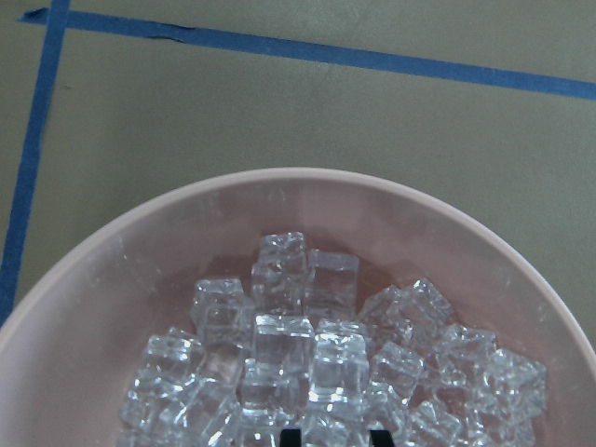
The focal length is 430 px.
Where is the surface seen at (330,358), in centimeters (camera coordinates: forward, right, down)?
(17.5, 1.3, 5.6)

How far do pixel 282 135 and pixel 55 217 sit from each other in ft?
0.413

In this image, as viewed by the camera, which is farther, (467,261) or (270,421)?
(270,421)

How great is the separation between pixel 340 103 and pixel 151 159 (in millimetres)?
106

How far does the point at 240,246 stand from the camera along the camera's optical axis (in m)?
0.179

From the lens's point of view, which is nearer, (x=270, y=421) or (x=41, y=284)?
(x=41, y=284)

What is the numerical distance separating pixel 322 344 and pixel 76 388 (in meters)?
0.096

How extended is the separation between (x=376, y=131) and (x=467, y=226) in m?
0.115

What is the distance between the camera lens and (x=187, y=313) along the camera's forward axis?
0.193m

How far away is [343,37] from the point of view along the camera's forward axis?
241 mm

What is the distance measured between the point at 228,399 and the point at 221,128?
13.6cm

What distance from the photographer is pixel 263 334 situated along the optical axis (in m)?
0.181

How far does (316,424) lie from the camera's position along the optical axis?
164mm

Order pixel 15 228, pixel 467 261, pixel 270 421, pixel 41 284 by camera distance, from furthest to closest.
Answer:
pixel 15 228 → pixel 270 421 → pixel 467 261 → pixel 41 284

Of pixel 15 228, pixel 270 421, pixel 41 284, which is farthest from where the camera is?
pixel 15 228

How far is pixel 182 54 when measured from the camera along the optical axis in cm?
23.4

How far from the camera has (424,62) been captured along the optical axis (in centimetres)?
24.3

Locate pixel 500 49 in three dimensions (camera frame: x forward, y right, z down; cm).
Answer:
(24.7, 11.6, -9.9)

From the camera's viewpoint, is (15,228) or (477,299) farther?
(15,228)

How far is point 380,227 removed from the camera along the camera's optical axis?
0.157m

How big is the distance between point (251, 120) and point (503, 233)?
0.496 ft

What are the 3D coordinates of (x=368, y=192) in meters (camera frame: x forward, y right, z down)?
(0.137, 0.022, -0.009)

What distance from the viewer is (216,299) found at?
7.49 inches
